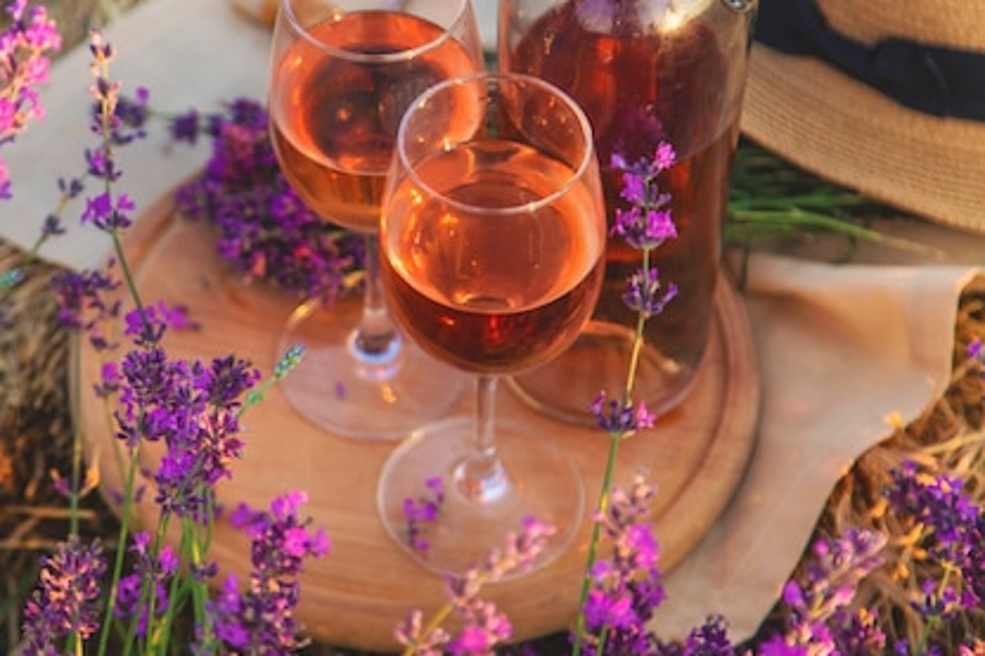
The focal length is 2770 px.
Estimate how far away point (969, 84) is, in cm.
100.4
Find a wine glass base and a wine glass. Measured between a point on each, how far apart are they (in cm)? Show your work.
Wine glass base: at (486, 517), depth ≈ 99.1 cm
Wine glass: at (349, 148), depth ≈ 93.5 cm
Gap in the image plane ≈ 13.9 cm
Depth gap = 99.1 - 93.5 = 5.6 cm
Straight-line distance = √(gap in the image plane² + depth gap²) = √(13.9² + 5.6²) = 15.0 cm
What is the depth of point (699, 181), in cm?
94.2
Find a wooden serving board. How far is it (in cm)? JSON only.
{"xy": [351, 467], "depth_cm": 100.9}
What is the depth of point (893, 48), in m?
1.008
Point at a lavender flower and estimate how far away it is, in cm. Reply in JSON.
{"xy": [5, 100], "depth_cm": 77.1}
